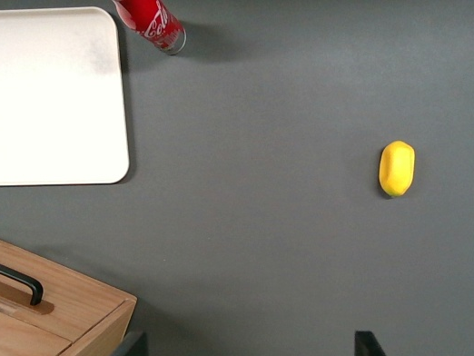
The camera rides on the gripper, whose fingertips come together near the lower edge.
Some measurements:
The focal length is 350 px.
Up or down, going by the wrist camera, to point the end effector at the bottle?

Nudge it up.

How far must the jaws travel forward to reach the level of the bottle? (Unit: centimeters)

Looks like 30.3 cm.

Is the bottle leftward or rightward of the gripper?

That's left.

